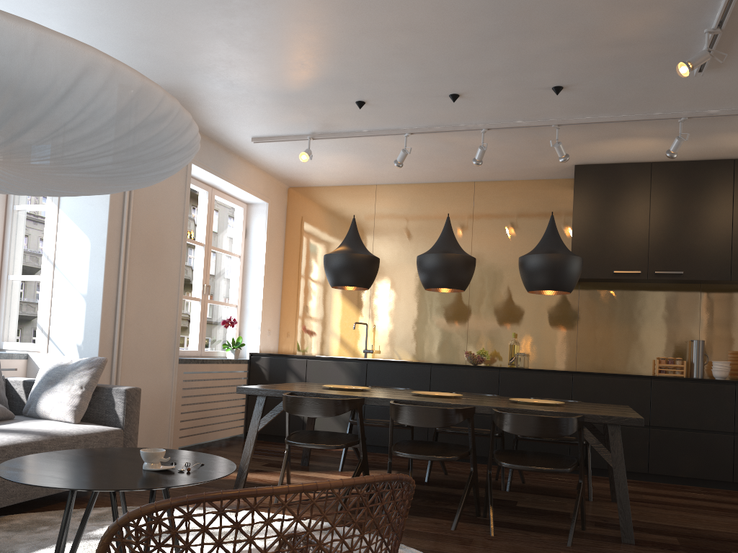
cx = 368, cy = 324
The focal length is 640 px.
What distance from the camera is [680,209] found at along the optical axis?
5.57 metres

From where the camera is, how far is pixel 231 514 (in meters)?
3.54

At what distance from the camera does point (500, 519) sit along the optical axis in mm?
3804

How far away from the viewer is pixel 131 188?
2263 millimetres

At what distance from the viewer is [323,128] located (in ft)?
17.4

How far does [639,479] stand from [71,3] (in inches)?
209

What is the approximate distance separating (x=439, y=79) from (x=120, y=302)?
2.74 m

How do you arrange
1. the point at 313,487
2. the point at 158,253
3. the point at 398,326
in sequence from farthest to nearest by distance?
the point at 398,326 → the point at 158,253 → the point at 313,487

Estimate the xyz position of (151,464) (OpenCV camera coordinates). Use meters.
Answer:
(-0.81, 0.52, 2.36)

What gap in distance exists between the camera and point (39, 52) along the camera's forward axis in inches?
56.6

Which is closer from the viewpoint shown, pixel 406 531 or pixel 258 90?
pixel 406 531

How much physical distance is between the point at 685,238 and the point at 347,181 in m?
3.37

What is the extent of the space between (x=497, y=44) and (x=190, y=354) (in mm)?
3831

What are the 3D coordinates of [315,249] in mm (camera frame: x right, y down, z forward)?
(-601, -839, 7137)

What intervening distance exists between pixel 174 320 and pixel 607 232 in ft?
12.7

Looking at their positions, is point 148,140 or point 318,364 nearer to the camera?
point 148,140

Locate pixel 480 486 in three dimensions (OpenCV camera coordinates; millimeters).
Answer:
(831, 1211, 4759)

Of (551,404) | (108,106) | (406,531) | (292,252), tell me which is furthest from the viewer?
(292,252)

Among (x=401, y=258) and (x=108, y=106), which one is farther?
(x=401, y=258)

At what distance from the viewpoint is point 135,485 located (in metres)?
2.10

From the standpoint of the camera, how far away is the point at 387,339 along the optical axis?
682 centimetres

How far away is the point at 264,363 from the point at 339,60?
3313 mm

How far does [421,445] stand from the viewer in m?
3.89
